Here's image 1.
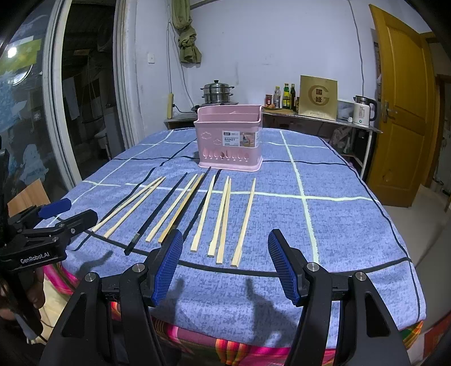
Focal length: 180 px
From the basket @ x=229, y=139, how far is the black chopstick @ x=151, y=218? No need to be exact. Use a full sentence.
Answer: The real-world distance between the basket @ x=229, y=139 and the black chopstick @ x=151, y=218 is approximately 0.22 m.
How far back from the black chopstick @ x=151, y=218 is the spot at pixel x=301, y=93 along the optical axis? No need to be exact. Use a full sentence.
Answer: The camera's distance to the spot at pixel x=301, y=93 is greater than its distance to the black chopstick @ x=151, y=218 by 0.81 m.
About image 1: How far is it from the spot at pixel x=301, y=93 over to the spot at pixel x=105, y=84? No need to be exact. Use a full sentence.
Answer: The spot at pixel x=301, y=93 and the spot at pixel x=105, y=84 are 2.92 m apart.
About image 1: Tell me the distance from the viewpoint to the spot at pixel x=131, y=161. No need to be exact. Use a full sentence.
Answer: The spot at pixel x=131, y=161 sits 0.50 m from the camera.
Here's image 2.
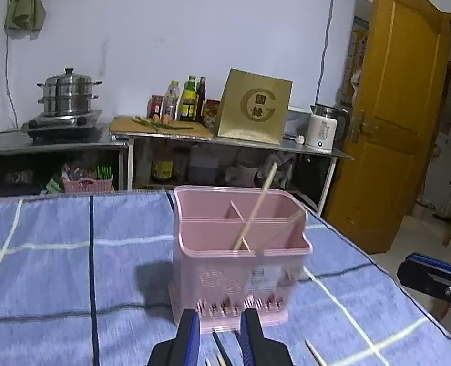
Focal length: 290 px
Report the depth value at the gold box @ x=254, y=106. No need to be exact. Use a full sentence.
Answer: Measured from the camera, the gold box @ x=254, y=106 is 1.26 m away.
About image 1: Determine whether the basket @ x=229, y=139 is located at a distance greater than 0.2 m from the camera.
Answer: yes
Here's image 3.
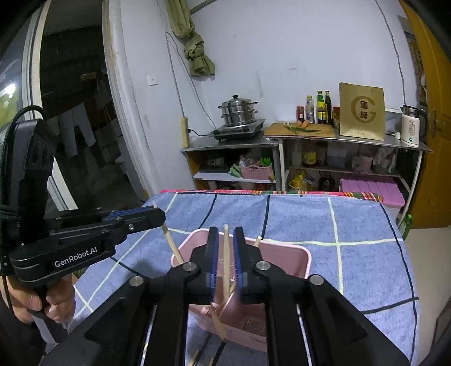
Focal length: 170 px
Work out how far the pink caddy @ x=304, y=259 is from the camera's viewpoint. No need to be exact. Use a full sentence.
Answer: Looking through the camera, the pink caddy @ x=304, y=259 is about 0.15 m away.
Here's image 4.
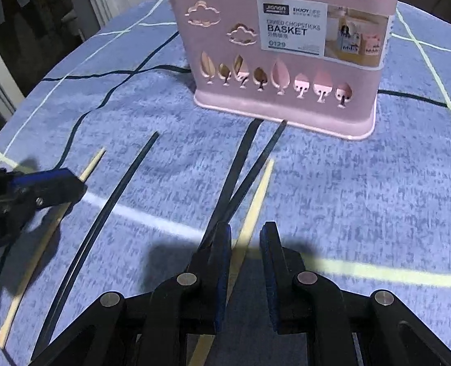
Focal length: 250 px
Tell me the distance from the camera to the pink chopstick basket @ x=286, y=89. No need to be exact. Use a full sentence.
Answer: The range from the camera to the pink chopstick basket @ x=286, y=89 is 0.15 m.
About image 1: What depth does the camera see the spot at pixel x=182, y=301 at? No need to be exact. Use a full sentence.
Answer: The range from the camera to the spot at pixel x=182, y=301 is 0.12 m.
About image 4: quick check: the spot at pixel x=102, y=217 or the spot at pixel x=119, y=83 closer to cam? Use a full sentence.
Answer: Between the spot at pixel x=102, y=217 and the spot at pixel x=119, y=83, the lens is nearest to the spot at pixel x=102, y=217.
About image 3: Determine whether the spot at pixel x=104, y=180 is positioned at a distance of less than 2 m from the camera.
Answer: no
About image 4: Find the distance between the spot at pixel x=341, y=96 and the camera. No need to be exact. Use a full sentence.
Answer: The spot at pixel x=341, y=96 sits 0.14 m from the camera.
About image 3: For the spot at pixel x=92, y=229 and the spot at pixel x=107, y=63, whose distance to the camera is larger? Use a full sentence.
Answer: Comparing the spot at pixel x=107, y=63 and the spot at pixel x=92, y=229, the more distant object is the spot at pixel x=107, y=63.
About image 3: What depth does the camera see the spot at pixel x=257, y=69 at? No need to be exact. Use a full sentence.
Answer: Relative to the camera, the spot at pixel x=257, y=69 sits at a depth of 1.17 m.
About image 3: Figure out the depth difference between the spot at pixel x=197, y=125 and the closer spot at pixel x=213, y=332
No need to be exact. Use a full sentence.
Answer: Subtracting the depth of the spot at pixel x=213, y=332 from that of the spot at pixel x=197, y=125 gives 1.24 m.
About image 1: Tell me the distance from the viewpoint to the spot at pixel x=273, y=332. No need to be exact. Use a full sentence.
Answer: From the lens, the spot at pixel x=273, y=332 is about 0.10 m away.
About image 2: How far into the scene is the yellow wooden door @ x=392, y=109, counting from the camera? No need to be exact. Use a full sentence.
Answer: The photo places the yellow wooden door @ x=392, y=109 at a depth of 1.55 m.
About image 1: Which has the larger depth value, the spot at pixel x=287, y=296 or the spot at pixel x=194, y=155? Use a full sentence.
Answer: Of the spot at pixel x=287, y=296 and the spot at pixel x=194, y=155, the one with the larger depth is the spot at pixel x=194, y=155.
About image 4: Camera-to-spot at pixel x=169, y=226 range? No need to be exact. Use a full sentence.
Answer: The spot at pixel x=169, y=226 is at a depth of 0.14 m.
